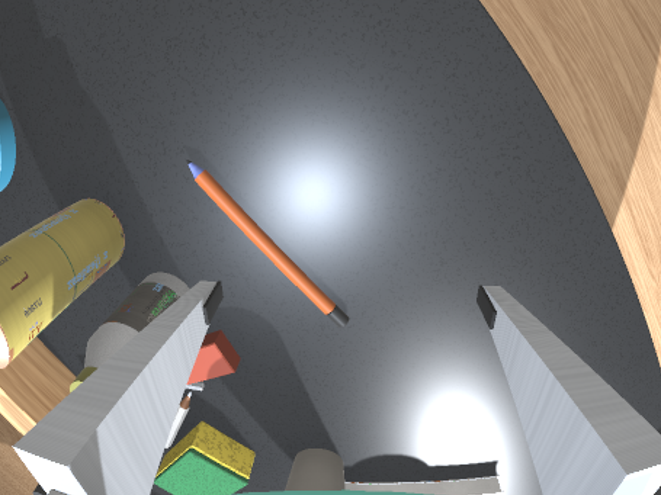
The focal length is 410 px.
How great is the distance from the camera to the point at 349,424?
0.324 m

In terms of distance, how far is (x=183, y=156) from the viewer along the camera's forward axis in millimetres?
242

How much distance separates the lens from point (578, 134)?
3.250 ft

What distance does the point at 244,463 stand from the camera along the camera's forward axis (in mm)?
331

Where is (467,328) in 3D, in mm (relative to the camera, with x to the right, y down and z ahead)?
(96, 59, 276)

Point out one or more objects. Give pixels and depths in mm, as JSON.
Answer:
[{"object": "block", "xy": [214, 359], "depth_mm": 282}, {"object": "sponge", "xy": [205, 465], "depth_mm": 309}, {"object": "pencil", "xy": [177, 421], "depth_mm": 331}, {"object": "pen", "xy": [268, 244], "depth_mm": 252}, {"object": "can", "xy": [31, 280], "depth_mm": 174}]

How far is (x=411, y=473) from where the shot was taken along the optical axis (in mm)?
350

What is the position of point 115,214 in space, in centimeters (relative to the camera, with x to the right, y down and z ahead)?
(-15.3, -2.2, 26.2)

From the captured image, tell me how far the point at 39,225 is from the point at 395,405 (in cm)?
28.8

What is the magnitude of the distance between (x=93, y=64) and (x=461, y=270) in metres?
0.280

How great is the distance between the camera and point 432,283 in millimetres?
263

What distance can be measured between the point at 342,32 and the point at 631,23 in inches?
46.92

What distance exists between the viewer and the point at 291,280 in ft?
0.860

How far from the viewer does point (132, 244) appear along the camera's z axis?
0.271 metres

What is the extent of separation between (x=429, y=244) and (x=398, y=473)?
0.243m
